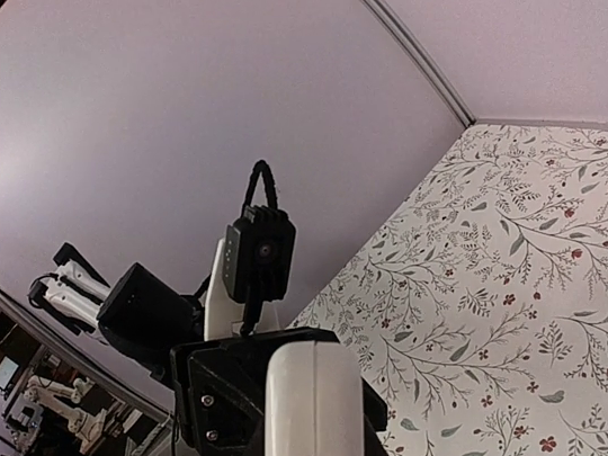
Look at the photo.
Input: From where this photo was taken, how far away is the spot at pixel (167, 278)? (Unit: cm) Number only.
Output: 76.0
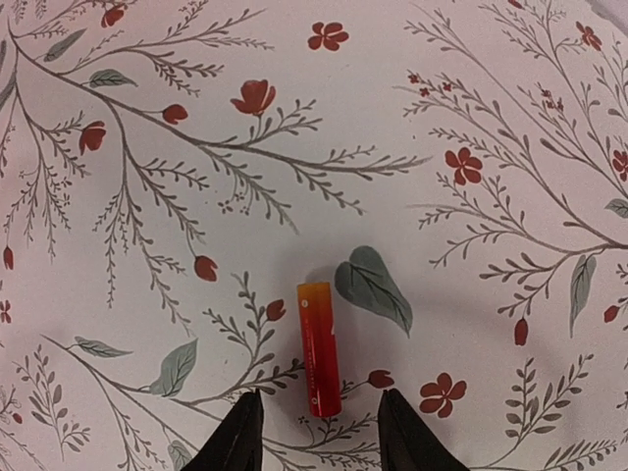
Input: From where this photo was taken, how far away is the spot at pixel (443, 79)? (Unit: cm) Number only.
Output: 11.5
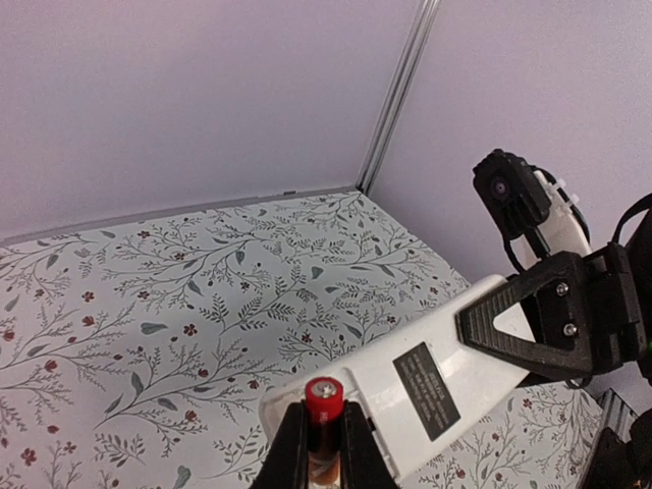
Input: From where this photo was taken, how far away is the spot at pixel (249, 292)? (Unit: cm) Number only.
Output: 45.7
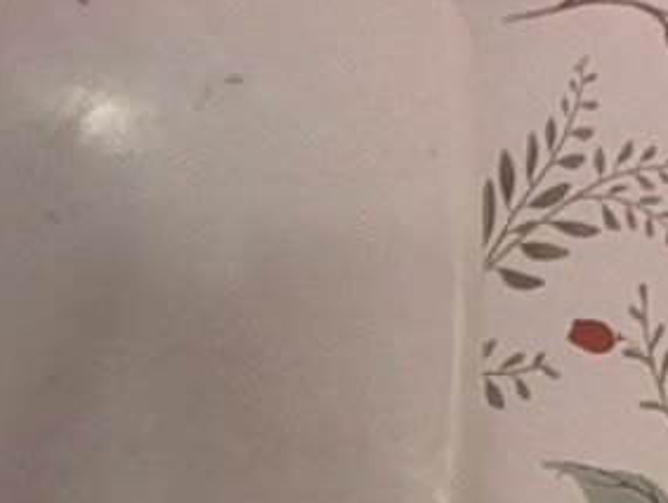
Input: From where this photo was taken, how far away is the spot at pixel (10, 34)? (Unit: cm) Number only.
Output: 7.2
